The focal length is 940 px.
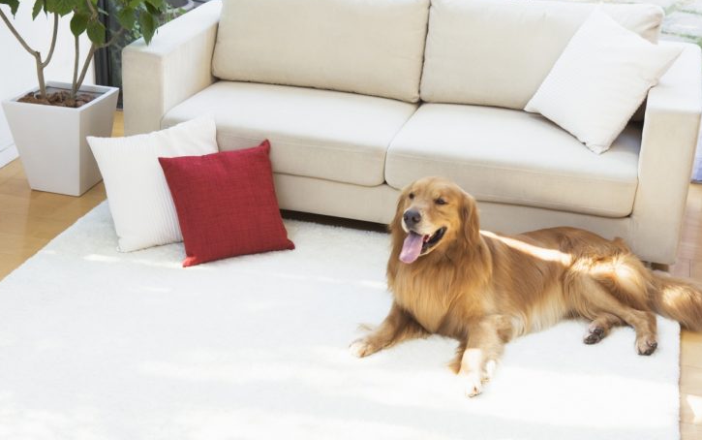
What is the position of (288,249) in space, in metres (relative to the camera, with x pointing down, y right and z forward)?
(0.11, -0.23, 3.45)

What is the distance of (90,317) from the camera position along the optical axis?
116 inches

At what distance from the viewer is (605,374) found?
279 centimetres

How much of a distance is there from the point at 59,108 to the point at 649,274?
2.27 m

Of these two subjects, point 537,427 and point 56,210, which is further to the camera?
point 56,210

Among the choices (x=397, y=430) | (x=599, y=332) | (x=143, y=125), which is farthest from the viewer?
(x=143, y=125)

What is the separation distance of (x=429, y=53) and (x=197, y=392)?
1824 millimetres

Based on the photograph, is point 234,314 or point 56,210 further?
point 56,210

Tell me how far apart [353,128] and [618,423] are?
1.49 meters

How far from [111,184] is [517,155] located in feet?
4.78

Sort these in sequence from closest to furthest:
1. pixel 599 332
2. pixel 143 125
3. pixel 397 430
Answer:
pixel 397 430, pixel 599 332, pixel 143 125

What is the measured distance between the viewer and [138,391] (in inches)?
102

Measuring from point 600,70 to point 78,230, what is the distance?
2.01m

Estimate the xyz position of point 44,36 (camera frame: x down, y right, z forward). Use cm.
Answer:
(-85, -142, 434)

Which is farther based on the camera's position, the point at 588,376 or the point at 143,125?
the point at 143,125

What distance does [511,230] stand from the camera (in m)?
3.42

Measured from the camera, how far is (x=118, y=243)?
3.41 m

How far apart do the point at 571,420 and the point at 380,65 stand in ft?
5.86

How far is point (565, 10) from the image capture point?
373 centimetres

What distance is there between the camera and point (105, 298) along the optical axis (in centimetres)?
306

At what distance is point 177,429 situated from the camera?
2.44 metres

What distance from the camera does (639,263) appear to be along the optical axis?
3107 millimetres

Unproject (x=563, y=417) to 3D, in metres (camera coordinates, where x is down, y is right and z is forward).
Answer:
(0.54, 0.58, 2.58)
